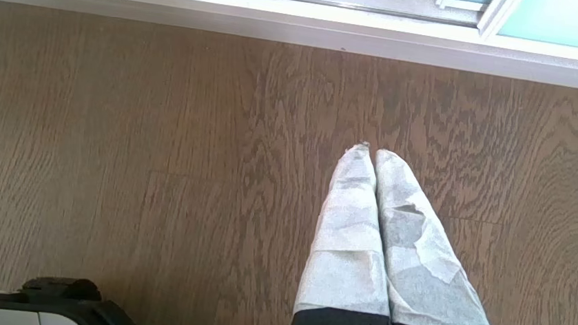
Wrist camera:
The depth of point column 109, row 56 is 68.6 centimetres.
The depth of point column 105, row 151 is 66.1 centimetres.
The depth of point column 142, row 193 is 64.6 centimetres.
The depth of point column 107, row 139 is 66.4 centimetres.
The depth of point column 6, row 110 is 68.4 centimetres.
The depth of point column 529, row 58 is 56.8 centimetres.
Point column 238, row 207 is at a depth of 63.0 centimetres.
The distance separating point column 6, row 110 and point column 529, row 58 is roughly 73.8 centimetres.
